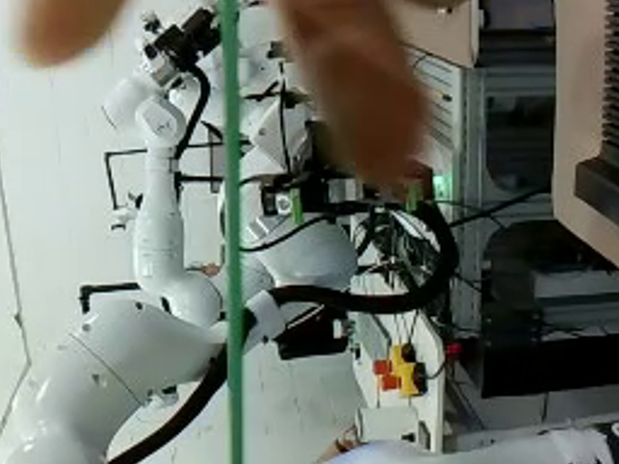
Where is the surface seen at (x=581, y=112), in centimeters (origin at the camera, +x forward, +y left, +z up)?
(83.0, -27.0, 12.0)

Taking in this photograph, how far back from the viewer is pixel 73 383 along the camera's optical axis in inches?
31.72

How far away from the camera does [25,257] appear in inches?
205.80

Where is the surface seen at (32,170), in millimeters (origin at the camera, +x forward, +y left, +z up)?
(5043, 1652, 386)

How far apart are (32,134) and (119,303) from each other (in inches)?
172.31

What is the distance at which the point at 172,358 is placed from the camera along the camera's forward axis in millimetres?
883

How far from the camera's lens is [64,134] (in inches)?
197.15

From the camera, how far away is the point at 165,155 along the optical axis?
1.807 m

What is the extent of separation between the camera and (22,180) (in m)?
5.053

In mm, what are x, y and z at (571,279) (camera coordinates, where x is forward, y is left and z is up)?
(2123, -661, -110)

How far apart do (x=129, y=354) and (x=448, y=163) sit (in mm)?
1187

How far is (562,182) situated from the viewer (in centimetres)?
90.9

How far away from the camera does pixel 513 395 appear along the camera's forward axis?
7.482 feet

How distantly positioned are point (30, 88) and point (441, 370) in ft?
12.074

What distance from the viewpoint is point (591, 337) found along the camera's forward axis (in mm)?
2206
